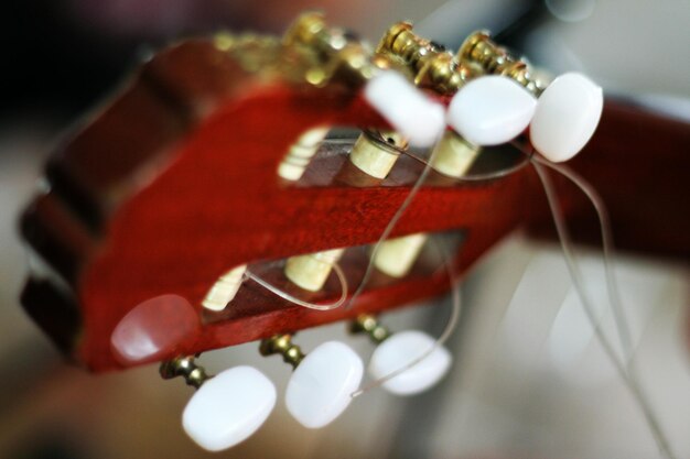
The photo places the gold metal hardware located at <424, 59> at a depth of 32.1 cm.
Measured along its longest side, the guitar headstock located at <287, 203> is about 16.7 cm.
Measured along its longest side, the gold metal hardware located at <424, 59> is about 2.7 cm.
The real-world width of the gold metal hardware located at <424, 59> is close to 1.3 cm.
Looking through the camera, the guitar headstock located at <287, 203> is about 30.4 cm away.
